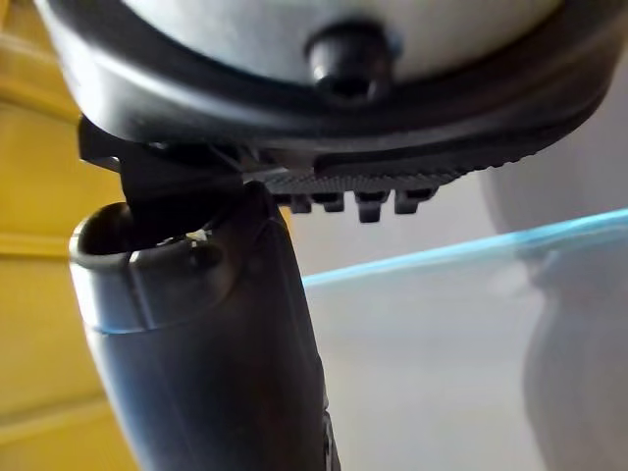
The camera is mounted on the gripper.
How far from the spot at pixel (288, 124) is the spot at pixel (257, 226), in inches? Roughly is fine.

1

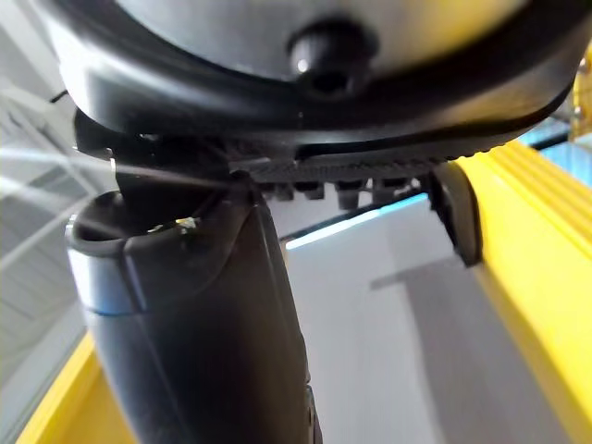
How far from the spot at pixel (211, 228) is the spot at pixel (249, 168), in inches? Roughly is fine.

1

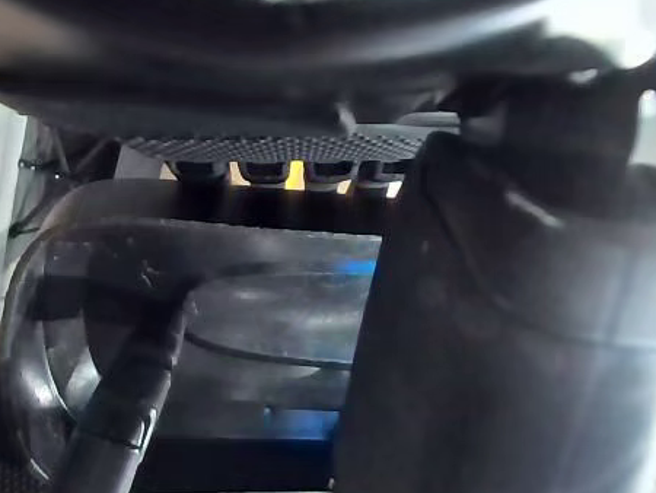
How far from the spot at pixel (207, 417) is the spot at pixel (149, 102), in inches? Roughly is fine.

5

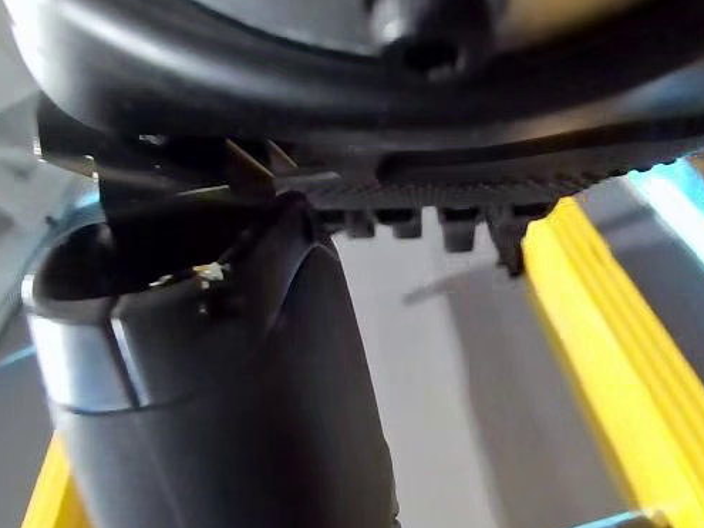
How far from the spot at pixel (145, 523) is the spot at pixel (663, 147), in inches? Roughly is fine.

4

